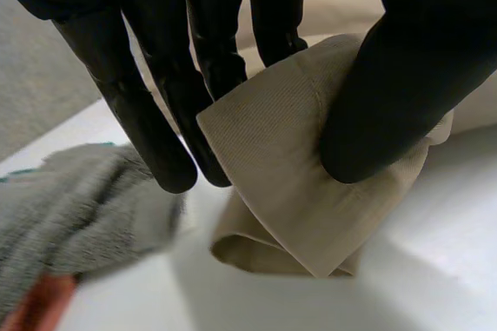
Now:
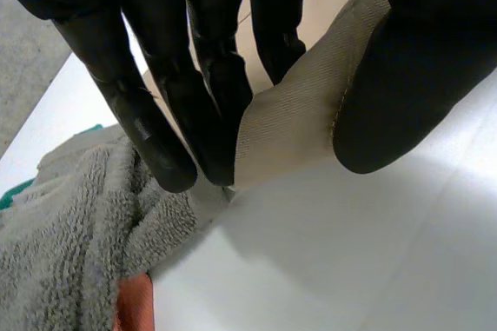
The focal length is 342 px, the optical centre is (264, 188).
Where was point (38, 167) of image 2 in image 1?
[43, 159]
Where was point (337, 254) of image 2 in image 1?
[232, 314]
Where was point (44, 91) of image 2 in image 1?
[90, 104]
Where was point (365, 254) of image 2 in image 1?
[253, 323]
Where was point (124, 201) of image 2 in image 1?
[82, 204]
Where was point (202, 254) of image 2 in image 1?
[127, 277]
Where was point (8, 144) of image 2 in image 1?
[39, 136]
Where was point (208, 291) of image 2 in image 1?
[113, 312]
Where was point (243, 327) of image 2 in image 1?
out of view
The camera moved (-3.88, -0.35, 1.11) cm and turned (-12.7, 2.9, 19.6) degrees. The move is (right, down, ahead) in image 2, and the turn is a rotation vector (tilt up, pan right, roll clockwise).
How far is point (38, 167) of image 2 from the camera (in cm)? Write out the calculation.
In image 1: (43, 159)
Lens distortion: small
Corrected for the turn = (43, 159) rotated by (12.7, -2.9, -19.6) degrees = (3, 164)
Shift in x = 3 - 38 = -35 px
Pixels from centre = 3 - 264 = -261 px
Depth = (focal length * move right - pixels from centre * move ahead) / shift = (342 * (-3.88) - (-261) * 1.11) / (-35) = (-1326.96 - (-289.71)) / (-35) = -1037.25 / (-35) = 29.6 cm
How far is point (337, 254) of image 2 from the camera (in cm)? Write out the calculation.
In image 1: (232, 314)
Lens distortion: small
Corrected for the turn = (232, 314) rotated by (12.7, -2.9, -19.6) degrees = (246, 241)
Shift in x = 246 - 337 = -91 px
Pixels from centre = 246 - 264 = -18 px
Depth = (focal length * move right - pixels from centre * move ahead) / shift = (342 * (-3.88) - (-18) * 1.11) / (-91) = (-1326.96 - (-19.98)) / (-91) = -1306.98 / (-91) = 14.4 cm
